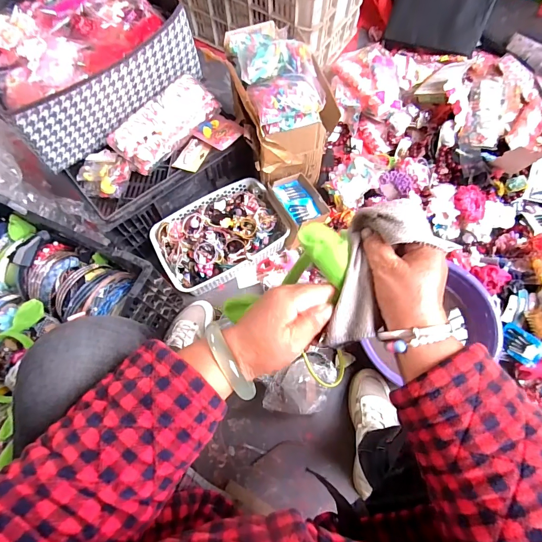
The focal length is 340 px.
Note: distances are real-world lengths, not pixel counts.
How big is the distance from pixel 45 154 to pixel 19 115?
0.348 ft

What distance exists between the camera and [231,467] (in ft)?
2.317

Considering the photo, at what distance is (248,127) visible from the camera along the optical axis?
721 mm

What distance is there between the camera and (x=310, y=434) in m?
0.725

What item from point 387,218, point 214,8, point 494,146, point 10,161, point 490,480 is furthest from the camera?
point 214,8

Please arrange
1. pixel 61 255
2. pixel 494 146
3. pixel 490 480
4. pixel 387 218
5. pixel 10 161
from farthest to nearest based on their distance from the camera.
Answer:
pixel 494 146 > pixel 10 161 > pixel 61 255 > pixel 387 218 > pixel 490 480

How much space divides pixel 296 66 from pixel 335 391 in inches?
26.65

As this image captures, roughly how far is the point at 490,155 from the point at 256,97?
0.640 meters

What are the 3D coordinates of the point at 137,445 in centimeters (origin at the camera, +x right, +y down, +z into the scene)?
(-9.8, 12.9, 25.1)

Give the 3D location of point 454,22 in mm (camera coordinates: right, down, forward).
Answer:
(564, -763, 1045)

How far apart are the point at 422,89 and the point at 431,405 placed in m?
0.976

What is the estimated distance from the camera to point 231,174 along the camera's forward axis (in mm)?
842

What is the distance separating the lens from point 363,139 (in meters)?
0.997

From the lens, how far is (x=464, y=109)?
950 millimetres

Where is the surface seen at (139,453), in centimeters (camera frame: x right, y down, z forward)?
(-9.7, 13.5, 25.1)

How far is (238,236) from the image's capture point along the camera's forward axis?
78.6 centimetres

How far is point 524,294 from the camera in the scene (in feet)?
2.532

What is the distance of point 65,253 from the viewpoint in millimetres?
697

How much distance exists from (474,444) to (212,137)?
0.712m

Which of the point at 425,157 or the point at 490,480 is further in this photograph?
the point at 425,157

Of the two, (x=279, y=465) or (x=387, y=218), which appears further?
(x=279, y=465)

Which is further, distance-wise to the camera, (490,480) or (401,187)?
(401,187)

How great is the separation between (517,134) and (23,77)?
43.97 inches
